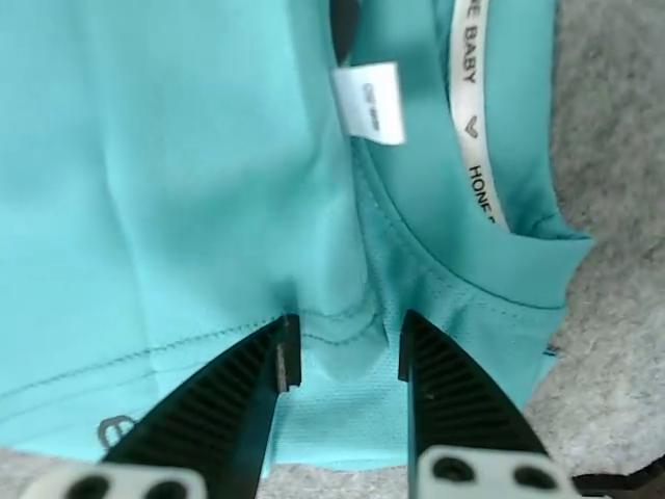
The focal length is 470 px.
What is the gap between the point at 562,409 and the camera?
0.169 meters

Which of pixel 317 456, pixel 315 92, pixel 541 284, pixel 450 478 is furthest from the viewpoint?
pixel 317 456

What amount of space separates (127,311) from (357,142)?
7.8cm

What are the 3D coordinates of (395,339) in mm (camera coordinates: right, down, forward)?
(21, 26, 130)

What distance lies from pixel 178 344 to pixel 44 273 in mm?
40

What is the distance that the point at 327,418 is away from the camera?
0.458 feet

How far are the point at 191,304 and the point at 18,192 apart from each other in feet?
0.163

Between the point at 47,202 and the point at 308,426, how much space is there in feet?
0.307

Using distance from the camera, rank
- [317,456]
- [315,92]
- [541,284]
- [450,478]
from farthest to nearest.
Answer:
[317,456], [541,284], [315,92], [450,478]

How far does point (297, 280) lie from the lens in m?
0.123

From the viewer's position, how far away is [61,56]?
100mm

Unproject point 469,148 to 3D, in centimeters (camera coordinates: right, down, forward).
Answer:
(3.7, -2.4, 11.6)

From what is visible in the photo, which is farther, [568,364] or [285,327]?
[568,364]

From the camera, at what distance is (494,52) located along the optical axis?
4.23 inches

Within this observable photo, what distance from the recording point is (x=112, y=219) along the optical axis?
4.62 inches

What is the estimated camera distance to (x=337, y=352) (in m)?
0.127

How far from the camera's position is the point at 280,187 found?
113 mm

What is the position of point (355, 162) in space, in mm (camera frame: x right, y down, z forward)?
(9, -20, 115)

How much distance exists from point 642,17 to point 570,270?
6.2cm

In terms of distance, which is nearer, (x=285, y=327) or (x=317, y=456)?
(x=285, y=327)

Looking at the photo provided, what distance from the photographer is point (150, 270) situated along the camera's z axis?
123mm

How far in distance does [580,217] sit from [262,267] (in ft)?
0.293
